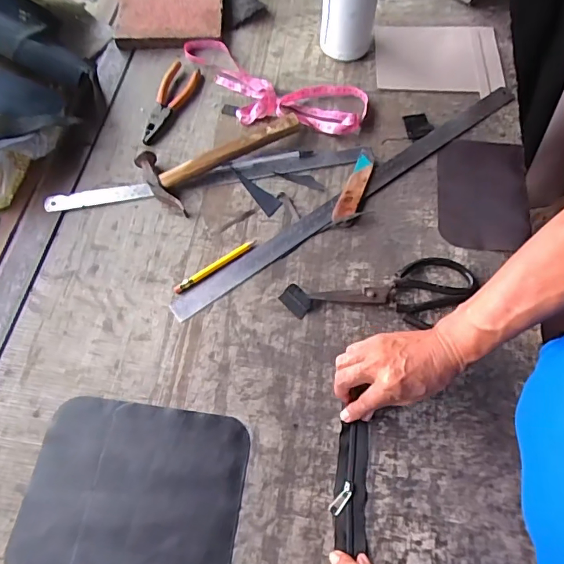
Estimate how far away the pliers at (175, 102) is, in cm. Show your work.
Edge pixels: (197, 68), (145, 145)
Actual span across the view ≈ 14.6 cm
Span in pixels = √((197 - 145)² + (145 - 68)²) = 93 px
Focal length ≈ 450 px
Depth = focal length · actual span / span in pixels = 450 · 14.6 / 93 = 70.6 cm
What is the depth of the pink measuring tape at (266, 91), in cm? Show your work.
Edge pixels: (185, 57), (365, 117)
Actual span across the view ≈ 30.1 cm
Span in pixels = √((365 - 185)² + (117 - 57)²) = 190 px
Depth = focal length · actual span / span in pixels = 450 · 30.1 / 190 = 71.3 cm
